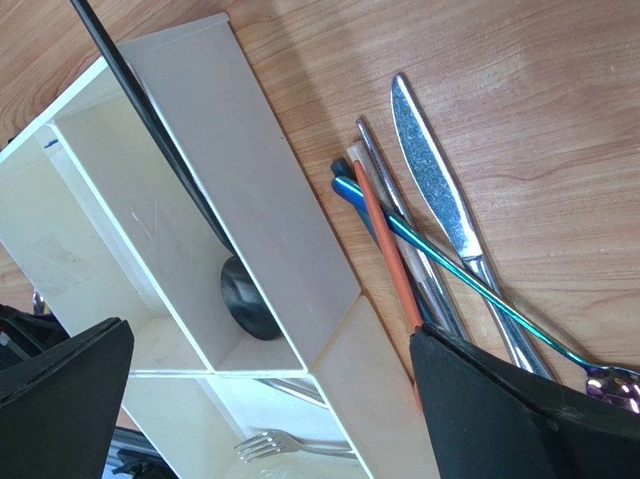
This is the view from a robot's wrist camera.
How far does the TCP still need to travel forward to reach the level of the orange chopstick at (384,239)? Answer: around 8.6 centimetres
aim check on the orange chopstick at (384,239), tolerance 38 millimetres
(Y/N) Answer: N
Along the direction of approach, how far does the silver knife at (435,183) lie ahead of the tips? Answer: around 9.4 centimetres
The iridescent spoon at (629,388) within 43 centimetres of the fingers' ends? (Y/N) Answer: Y
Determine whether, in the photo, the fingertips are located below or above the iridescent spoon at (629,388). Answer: above
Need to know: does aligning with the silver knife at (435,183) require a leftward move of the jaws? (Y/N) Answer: N
